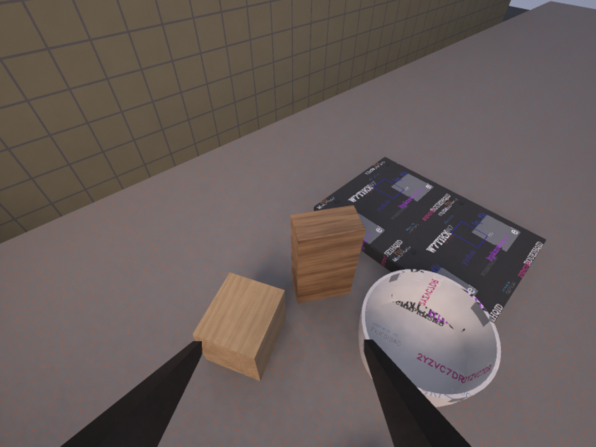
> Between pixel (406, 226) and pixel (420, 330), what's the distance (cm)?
12 centimetres
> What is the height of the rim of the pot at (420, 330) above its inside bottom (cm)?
4 centimetres
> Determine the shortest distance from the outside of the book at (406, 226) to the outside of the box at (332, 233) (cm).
4 centimetres
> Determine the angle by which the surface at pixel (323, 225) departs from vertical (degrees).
90°
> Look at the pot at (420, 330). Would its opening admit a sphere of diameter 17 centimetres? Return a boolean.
False
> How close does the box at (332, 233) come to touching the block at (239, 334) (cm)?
2 centimetres
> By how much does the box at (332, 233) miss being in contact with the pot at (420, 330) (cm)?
2 centimetres
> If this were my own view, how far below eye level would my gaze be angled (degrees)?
47°
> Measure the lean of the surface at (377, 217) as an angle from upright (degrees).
90°
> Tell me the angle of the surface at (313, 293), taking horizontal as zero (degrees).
90°
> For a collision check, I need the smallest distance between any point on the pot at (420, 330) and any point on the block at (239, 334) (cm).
6 centimetres
